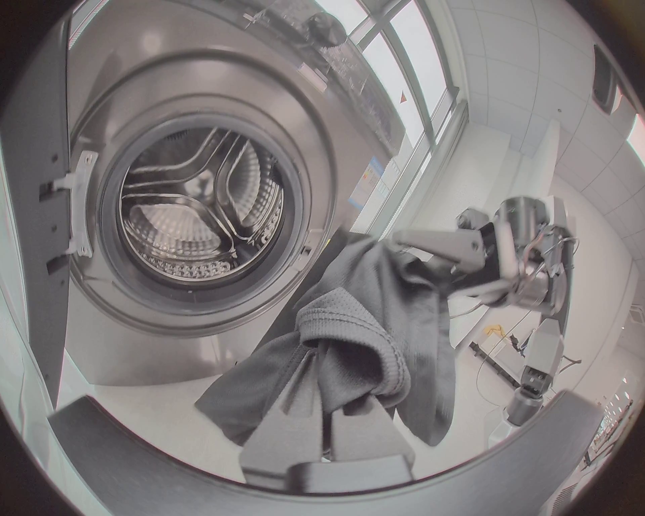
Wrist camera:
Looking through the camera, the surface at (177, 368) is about 30.2 cm away.
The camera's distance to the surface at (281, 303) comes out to 41.0 cm.
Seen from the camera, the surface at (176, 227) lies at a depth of 40.7 cm.
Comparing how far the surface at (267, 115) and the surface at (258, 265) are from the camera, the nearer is the surface at (267, 115).
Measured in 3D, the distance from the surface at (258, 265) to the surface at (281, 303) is 10.8 cm.
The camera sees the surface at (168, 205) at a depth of 36.7 cm.
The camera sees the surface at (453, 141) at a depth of 164.7 cm.
